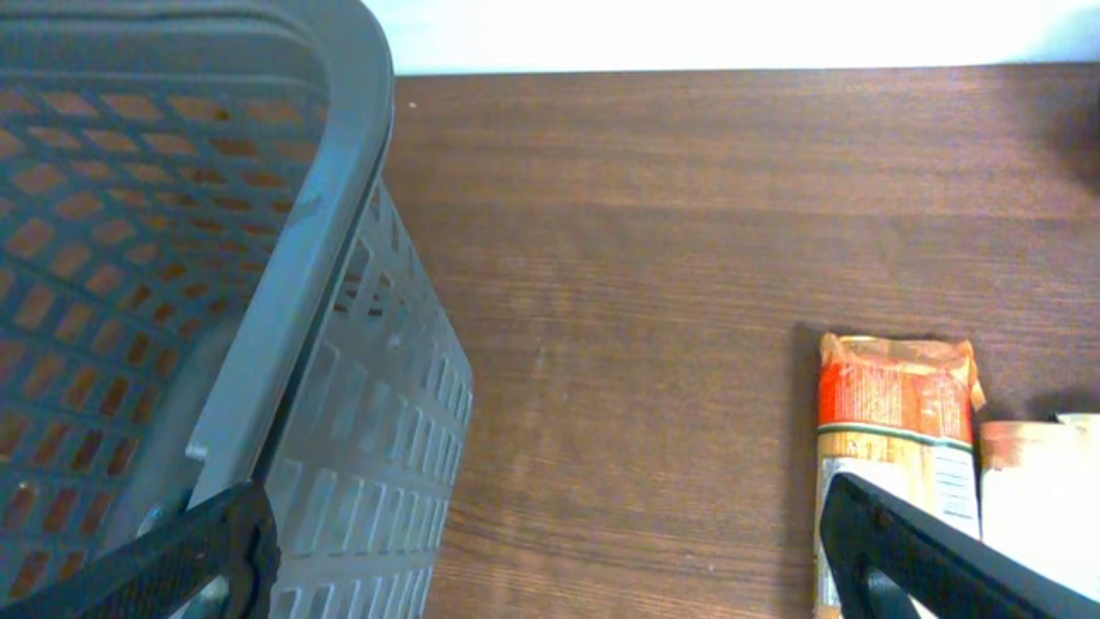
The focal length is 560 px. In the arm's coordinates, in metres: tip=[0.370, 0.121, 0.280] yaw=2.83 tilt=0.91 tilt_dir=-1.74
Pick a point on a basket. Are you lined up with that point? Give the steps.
Basket: at (172, 258)
Going straight down, the gripper lands at: (627, 556)
Gap right in the image ~ -0.291 m
Gap up in the image ~ 0.178 m
Image right, in the arm's axes = (cos(yaw), sin(yaw)) = (cos(2.83), sin(2.83)) = (-0.952, 0.307)
Image up, in the arm's axes = (-sin(yaw), cos(yaw)) = (-0.307, -0.952)
Move = gap right * image right + gap up * image up = -0.291 * (-0.952, 0.307) + 0.178 * (-0.307, -0.952) = (0.222, -0.259) m
Goal = tip + move = (0.370, 0.121) + (0.222, -0.259) = (0.592, -0.138) m
Length of the move = sqrt(0.222**2 + (-0.259)**2) = 0.341 m
Lined up (within 0.02 m)? 0.341 >= 0.02, so no
